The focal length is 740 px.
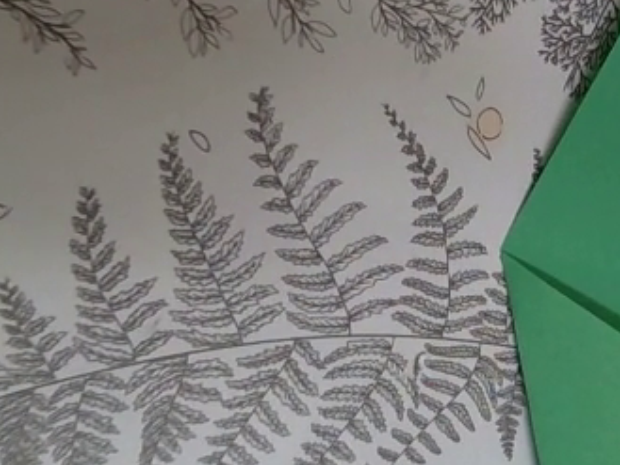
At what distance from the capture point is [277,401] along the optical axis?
0.16 m

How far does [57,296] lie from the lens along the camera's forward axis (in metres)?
0.13

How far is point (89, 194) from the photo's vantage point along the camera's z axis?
131 mm

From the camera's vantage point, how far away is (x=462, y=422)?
0.594 feet

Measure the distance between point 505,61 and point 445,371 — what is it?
0.241ft

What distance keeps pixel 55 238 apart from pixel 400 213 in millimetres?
72

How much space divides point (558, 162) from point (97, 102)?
108 millimetres

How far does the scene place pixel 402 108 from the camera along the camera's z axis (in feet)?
0.51

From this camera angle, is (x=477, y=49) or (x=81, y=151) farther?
(x=477, y=49)

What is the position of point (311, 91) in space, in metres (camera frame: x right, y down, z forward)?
(0.000, -0.028, 0.146)

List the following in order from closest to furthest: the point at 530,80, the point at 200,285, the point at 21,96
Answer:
the point at 21,96
the point at 200,285
the point at 530,80

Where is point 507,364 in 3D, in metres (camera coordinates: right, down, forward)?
(0.049, 0.032, 0.184)

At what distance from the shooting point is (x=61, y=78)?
4.92 inches

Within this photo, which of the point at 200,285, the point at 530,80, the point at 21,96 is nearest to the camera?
the point at 21,96

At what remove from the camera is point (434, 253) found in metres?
0.17

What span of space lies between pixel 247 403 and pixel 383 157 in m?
0.06

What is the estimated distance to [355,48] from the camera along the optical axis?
0.484 ft

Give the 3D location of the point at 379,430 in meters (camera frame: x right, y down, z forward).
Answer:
(0.016, 0.045, 0.171)

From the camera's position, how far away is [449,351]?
0.17m

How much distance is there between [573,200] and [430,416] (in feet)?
0.20

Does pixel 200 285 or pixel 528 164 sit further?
pixel 528 164

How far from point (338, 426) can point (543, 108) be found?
87mm

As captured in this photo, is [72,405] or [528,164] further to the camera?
[528,164]
